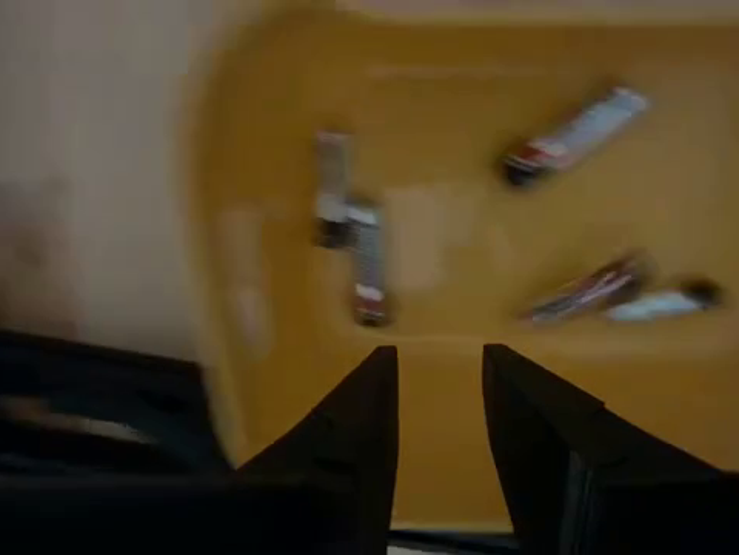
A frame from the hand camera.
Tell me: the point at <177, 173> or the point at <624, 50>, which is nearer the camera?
The point at <624, 50>.
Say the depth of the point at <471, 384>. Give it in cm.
20.5 centimeters.
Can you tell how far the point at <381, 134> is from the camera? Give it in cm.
17.8 centimeters.
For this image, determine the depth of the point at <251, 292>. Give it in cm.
18.1 centimeters.
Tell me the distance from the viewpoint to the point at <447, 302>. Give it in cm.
20.3 centimeters.
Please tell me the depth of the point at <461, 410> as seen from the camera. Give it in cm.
19.5 centimeters.
